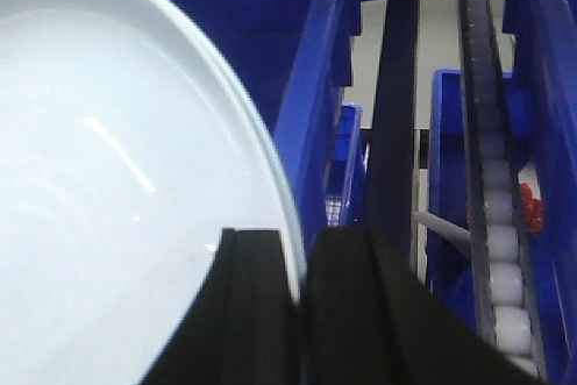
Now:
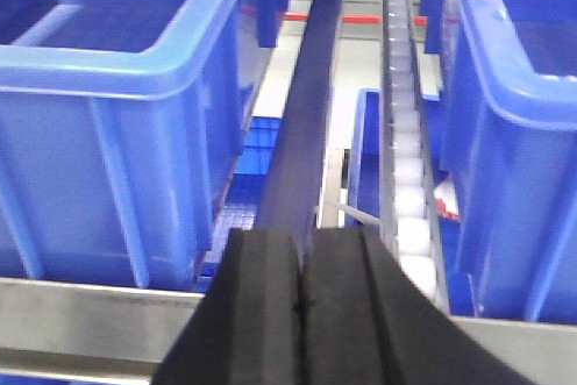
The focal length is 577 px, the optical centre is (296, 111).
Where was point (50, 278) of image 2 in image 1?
hidden
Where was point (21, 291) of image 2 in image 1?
out of view
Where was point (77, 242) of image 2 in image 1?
hidden
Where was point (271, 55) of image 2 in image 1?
[346, 87]
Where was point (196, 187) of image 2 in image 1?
hidden
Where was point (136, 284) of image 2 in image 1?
out of view
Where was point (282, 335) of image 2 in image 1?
on the gripper
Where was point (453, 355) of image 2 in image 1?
on the gripper
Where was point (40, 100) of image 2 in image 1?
hidden
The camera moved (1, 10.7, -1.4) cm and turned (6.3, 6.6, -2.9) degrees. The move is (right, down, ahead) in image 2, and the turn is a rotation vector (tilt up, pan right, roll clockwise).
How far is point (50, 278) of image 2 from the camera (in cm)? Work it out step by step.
Match in image 1: hidden, so can't triangulate
Estimated depth: about 36.1 cm
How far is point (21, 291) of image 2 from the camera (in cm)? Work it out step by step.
Match in image 1: out of view, so can't triangulate
Estimated depth: about 35.4 cm
